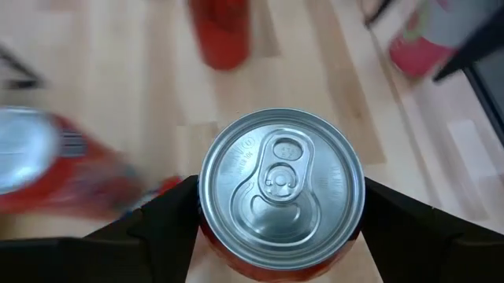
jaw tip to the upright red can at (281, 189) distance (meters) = 0.022
